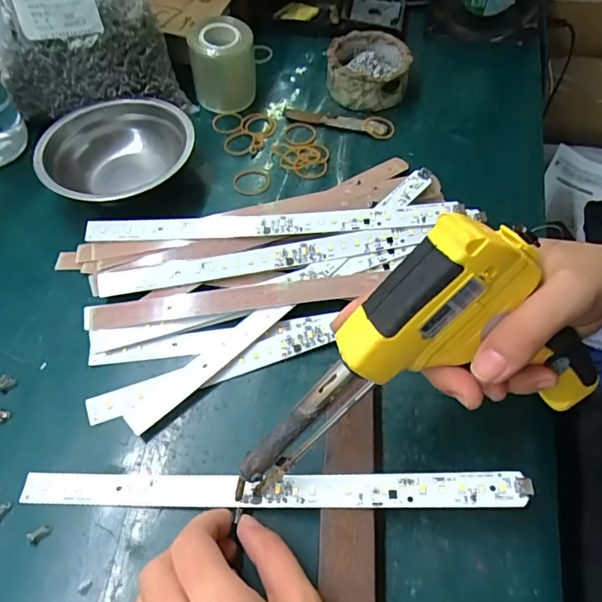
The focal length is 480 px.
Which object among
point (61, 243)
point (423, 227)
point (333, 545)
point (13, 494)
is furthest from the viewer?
point (61, 243)

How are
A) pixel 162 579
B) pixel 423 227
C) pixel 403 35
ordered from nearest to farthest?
pixel 162 579, pixel 423 227, pixel 403 35

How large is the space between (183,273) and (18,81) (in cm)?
27.0

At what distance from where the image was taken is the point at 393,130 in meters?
0.465

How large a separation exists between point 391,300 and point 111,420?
20.5 centimetres

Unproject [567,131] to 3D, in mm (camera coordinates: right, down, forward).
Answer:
(571, -364, 1028)

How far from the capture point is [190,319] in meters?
0.338

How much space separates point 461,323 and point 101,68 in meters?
0.400

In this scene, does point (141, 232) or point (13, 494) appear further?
point (141, 232)

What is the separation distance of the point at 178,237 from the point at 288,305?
0.349 ft

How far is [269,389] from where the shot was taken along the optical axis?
0.320m

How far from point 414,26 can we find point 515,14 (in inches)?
4.21

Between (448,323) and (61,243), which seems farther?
(61,243)

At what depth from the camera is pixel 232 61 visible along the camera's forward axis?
0.446 meters

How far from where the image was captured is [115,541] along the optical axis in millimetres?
271

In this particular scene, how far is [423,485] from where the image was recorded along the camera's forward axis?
0.256 m

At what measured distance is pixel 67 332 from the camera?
348 millimetres

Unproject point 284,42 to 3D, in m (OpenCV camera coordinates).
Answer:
(-0.019, -0.308, 0.571)

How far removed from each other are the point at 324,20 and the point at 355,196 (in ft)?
1.078

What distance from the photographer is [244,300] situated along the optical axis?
340 millimetres

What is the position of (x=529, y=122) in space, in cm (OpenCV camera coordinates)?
(22.2, -17.2, 46.4)

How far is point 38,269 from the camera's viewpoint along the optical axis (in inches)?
15.11

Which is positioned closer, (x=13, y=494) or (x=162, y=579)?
(x=162, y=579)
